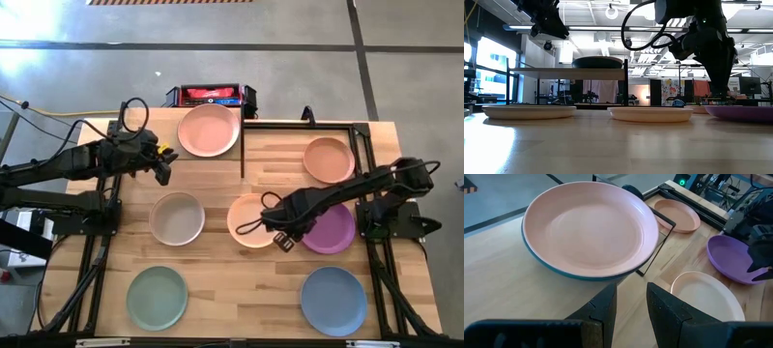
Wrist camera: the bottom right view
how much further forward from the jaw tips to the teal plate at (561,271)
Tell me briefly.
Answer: 7 cm in the pointing direction.
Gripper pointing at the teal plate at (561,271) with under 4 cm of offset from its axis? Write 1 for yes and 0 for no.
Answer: 0
